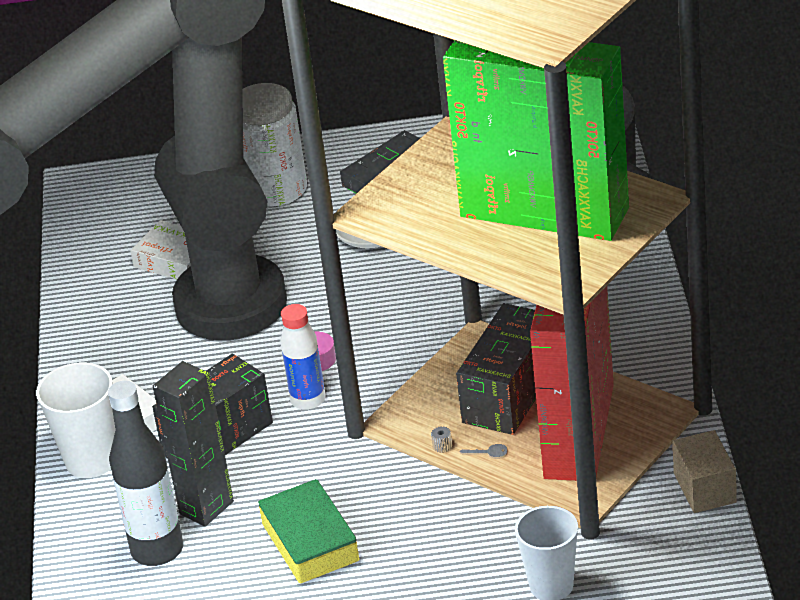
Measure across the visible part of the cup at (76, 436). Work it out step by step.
Real size ≈ 13.0 cm
Edges: (72, 364), (79, 477)
Size in the image = √((79 - 72)² + (477 - 364)²) = 113 px
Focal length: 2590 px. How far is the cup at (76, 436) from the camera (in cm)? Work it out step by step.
Depth = focal length × real size / size in the image = 2590 × 13.0 / 113 = 298.0 cm
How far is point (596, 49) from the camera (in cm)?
263.3
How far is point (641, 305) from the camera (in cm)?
311.9
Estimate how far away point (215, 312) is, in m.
3.135
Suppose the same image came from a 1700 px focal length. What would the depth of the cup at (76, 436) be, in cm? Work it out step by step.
Depth = focal length × real size / size in the image = 1700 × 13.0 / 113 = 195.6 cm
